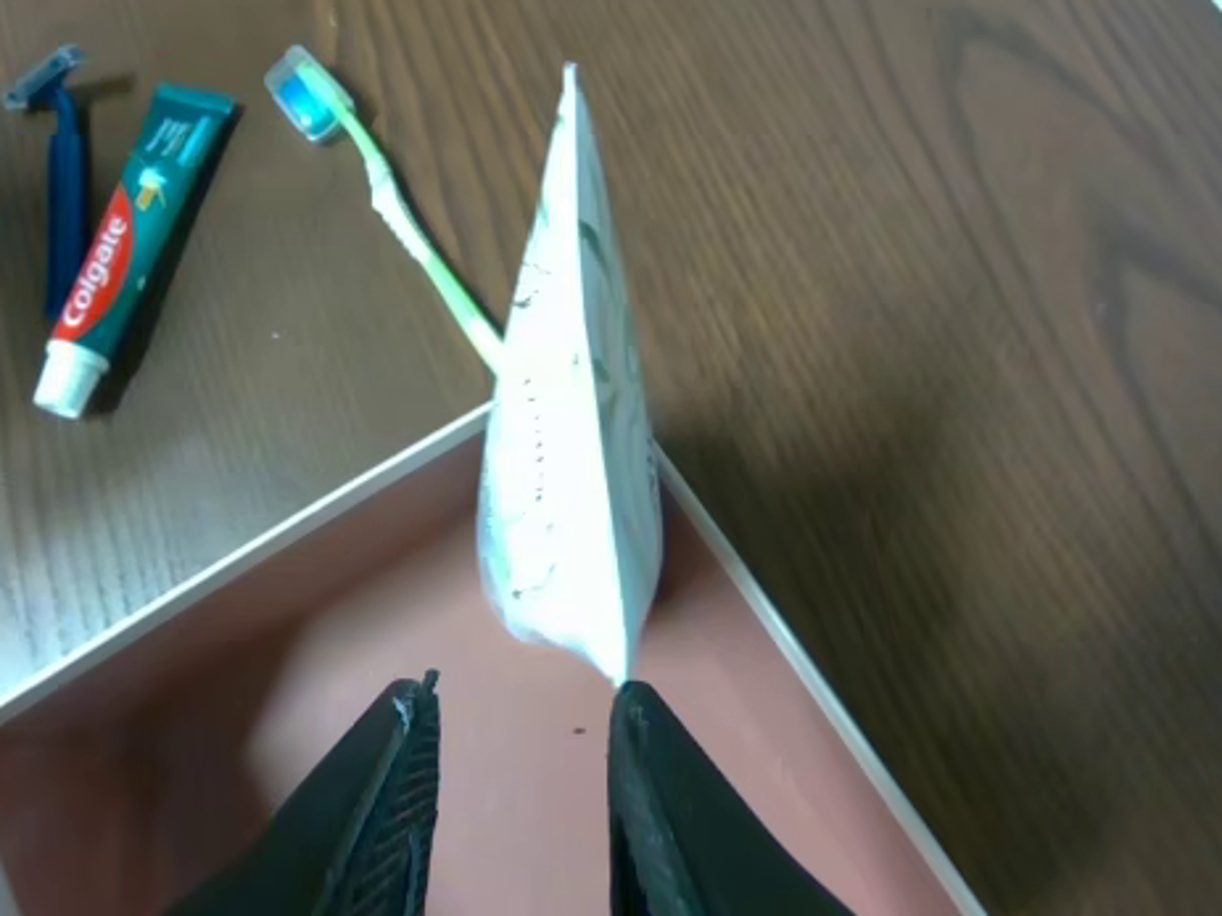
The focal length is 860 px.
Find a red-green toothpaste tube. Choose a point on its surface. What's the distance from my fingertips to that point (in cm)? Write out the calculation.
Where the fingertips would meet: at (512, 751), depth ≈ 9.5 cm
Red-green toothpaste tube: at (191, 112), depth ≈ 35.1 cm
Forward = object depth - fingertip depth = 35.1 - 9.5 = 25.6 cm
Right of the fingertips ≈ -13.3 cm
Down from the fingertips ≈ -16.8 cm
Straight-line distance = √(forward² + right² + down²) = √(25.6² + (-13.3)² + (-16.8)²) = 33.4 cm
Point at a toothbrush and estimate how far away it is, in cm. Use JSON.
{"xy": [307, 93], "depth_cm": 34.7}
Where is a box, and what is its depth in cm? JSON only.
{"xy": [114, 774], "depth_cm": 27.9}
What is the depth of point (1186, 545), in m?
0.29
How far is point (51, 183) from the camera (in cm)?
34.5
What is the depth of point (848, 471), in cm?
30.6
